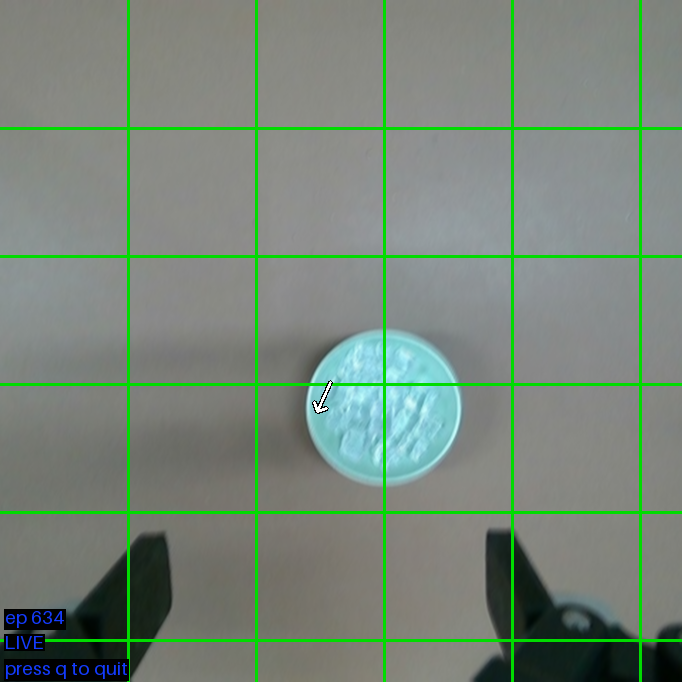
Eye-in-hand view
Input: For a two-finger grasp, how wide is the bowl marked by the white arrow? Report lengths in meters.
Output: roughly 0.138 m
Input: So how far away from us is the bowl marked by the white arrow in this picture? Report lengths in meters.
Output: roughly 0.503 m
